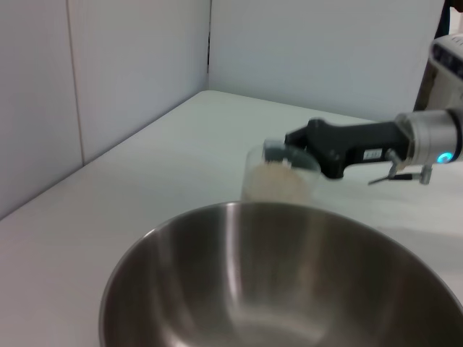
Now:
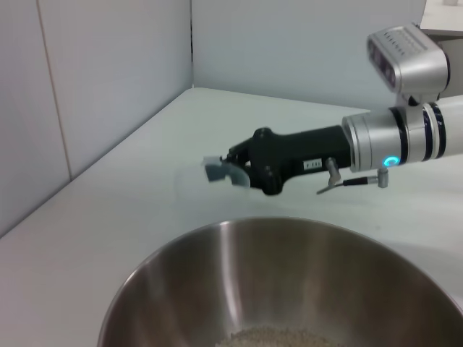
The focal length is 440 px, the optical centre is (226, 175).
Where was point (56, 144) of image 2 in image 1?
[73, 128]
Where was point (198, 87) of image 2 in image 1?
[212, 89]
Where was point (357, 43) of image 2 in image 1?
[368, 58]
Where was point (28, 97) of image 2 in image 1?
[52, 79]
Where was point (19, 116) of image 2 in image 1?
[42, 96]
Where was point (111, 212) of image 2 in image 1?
[120, 196]
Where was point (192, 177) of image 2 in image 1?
[200, 171]
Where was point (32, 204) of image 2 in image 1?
[45, 183]
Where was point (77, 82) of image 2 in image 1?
[98, 71]
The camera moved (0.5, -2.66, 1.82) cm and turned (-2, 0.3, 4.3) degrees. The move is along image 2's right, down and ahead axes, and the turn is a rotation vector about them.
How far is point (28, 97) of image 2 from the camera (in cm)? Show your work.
Match in image 1: (52, 79)
Lens distortion: small
Corrected for the turn = (52, 79) rotated by (2, -0.3, -4.3) degrees = (41, 76)
Parallax in y = 76 - 97 = -21 px
Pixels from centre = 76 - 175 = -99 px
Depth = (focal length * move down - pixels from centre * move ahead) / parallax = (440 * (-2.66) - (-99) * 1.82) / (-21) = (-1170.4 - (-180.18)) / (-21) = -990.22 / (-21) = 47.2 cm
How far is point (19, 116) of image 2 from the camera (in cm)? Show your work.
Match in image 1: (42, 96)
Lens distortion: small
Corrected for the turn = (42, 96) rotated by (2, -0.3, -4.3) degrees = (32, 94)
Parallax in y = 94 - 116 = -22 px
Pixels from centre = 94 - 175 = -81 px
Depth = (focal length * move down - pixels from centre * move ahead) / parallax = (440 * (-2.66) - (-81) * 1.82) / (-22) = (-1170.4 - (-147.42)) / (-22) = -1022.98 / (-22) = 46.5 cm
